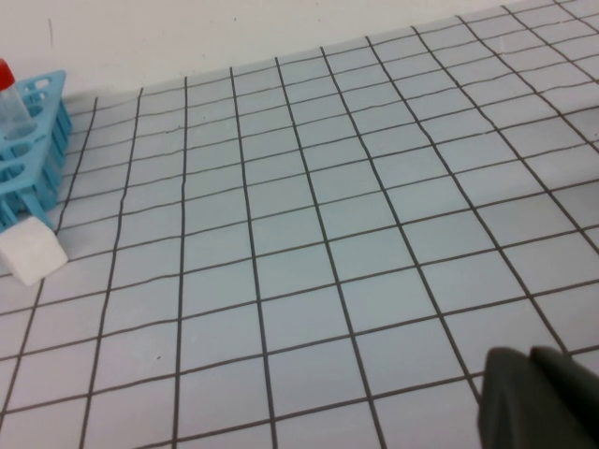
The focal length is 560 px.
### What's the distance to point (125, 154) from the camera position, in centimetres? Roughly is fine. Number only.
50

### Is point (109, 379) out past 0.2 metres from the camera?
Yes

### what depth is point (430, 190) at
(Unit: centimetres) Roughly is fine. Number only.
40

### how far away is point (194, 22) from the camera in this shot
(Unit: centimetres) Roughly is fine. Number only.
56

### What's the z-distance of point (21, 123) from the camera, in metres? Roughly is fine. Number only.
0.45

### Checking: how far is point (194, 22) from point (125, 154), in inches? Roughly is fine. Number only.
6

